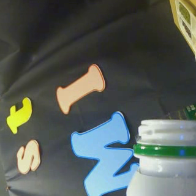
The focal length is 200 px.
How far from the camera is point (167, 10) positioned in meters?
0.887

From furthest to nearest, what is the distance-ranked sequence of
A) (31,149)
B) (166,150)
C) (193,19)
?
(31,149) > (193,19) > (166,150)

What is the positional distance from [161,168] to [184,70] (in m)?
0.768

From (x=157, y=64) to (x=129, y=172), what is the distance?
0.531 m

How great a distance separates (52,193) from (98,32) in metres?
0.951

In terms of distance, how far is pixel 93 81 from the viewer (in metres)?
0.966

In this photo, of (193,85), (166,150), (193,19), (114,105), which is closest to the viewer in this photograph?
(166,150)

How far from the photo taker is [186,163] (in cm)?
7.5

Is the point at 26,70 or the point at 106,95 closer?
the point at 106,95

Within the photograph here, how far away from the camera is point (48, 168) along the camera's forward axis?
95.8 centimetres

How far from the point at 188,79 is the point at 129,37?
0.398 m

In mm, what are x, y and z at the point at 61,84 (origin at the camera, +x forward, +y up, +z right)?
(1066, 91, -200)

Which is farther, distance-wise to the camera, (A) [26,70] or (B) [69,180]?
(A) [26,70]

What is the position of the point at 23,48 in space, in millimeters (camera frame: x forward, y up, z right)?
(1017, 328, -425)

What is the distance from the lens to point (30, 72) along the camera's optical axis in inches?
45.53

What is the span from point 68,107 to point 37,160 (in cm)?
36.4

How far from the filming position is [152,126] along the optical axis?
0.089 metres

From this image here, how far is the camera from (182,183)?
0.072m

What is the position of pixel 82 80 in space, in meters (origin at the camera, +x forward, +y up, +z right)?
(1.002, 0.101, -0.081)

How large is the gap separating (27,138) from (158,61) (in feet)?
2.683

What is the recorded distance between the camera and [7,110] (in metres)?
1.235

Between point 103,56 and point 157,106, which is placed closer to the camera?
point 157,106

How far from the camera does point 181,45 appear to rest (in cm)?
80.6
